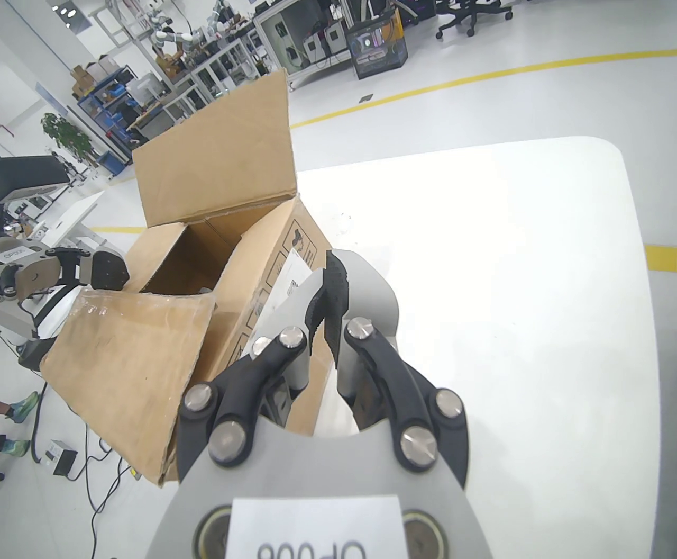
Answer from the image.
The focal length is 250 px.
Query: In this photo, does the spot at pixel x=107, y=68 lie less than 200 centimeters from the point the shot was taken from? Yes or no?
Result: No.
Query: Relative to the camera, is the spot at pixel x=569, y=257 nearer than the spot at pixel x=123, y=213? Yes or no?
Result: Yes.
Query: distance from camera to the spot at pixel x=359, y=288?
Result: 9.9 centimeters.
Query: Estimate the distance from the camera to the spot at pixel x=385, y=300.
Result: 9.8 centimeters.
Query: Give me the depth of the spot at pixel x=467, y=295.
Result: 26.9 centimeters.
